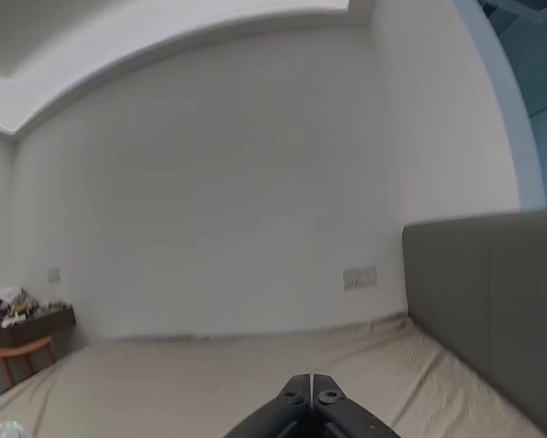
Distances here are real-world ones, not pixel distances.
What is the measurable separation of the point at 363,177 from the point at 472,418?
117.4 cm

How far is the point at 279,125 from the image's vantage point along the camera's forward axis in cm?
141.7

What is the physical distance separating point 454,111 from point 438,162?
0.718 ft

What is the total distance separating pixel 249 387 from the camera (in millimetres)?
774

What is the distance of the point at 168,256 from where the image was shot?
144.7 centimetres

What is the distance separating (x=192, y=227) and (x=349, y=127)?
101.6cm

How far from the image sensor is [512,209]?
0.451 metres

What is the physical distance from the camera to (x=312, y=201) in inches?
53.14

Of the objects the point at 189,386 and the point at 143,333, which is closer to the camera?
the point at 189,386

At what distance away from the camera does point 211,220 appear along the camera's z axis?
1.424m

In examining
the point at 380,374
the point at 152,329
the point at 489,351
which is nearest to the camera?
the point at 489,351

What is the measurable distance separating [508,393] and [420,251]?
26.54 inches

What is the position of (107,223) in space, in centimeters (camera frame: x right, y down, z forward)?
(-109.0, -0.9, 154.1)

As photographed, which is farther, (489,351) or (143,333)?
(143,333)

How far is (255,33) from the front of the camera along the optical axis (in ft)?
4.951

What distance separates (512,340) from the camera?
361 millimetres

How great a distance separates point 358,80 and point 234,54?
0.798m

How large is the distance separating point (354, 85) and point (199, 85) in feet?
3.045

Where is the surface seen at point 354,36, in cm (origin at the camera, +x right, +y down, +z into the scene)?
(45.8, -120.7, 141.6)

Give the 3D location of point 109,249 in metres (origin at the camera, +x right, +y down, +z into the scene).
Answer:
(-1.074, 0.156, 1.524)

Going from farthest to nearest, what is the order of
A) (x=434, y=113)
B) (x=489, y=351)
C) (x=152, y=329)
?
(x=152, y=329)
(x=434, y=113)
(x=489, y=351)

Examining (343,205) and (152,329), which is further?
(152,329)

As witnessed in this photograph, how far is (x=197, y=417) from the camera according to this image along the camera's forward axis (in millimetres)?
611
